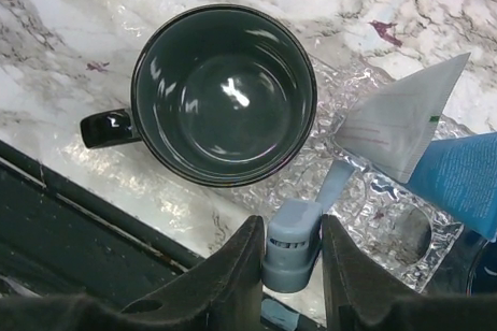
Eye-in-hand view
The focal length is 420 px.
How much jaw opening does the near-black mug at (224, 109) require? It measures about 8.8cm.
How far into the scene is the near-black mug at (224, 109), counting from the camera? About 28.4cm.
